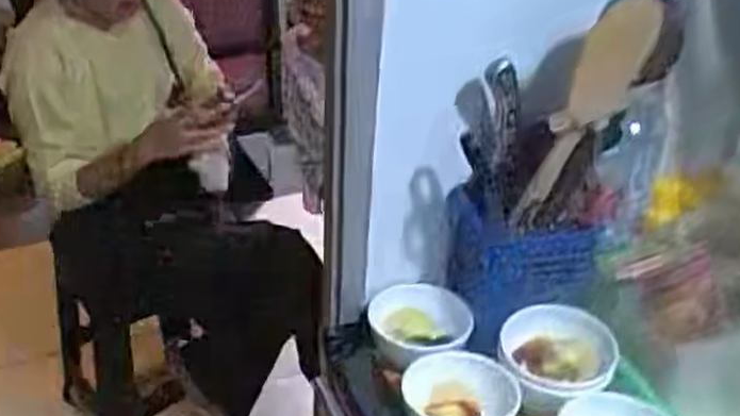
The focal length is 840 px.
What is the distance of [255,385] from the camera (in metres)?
1.778

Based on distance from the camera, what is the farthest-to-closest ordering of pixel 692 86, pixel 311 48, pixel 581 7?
pixel 311 48 > pixel 581 7 > pixel 692 86

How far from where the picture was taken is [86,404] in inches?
73.21

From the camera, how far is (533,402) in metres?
0.702

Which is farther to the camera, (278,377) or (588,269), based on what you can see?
(278,377)

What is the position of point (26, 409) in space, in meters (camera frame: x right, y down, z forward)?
(-0.799, 0.467, 1.859)

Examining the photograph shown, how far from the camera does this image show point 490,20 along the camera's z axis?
3.072 ft

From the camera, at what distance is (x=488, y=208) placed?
2.572ft

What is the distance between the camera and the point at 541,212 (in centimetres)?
76.9

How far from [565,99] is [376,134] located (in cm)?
44.7

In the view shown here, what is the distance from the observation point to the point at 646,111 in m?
0.734

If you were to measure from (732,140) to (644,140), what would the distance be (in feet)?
0.677

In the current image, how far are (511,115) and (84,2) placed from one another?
76.0 cm

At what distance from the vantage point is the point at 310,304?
1.713 meters

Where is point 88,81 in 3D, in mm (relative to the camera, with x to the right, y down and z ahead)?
(-461, -209, 1358)

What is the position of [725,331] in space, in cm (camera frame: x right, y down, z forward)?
(29.6, 10.5, 74.9)

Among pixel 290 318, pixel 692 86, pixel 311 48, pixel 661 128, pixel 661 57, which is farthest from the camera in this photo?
pixel 290 318

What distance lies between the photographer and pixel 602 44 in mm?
679

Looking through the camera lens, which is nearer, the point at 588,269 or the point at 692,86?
the point at 588,269

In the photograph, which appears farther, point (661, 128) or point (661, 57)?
point (661, 128)

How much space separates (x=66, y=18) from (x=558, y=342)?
87.2 centimetres

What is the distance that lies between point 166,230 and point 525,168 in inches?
41.65

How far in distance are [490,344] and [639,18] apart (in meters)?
0.313
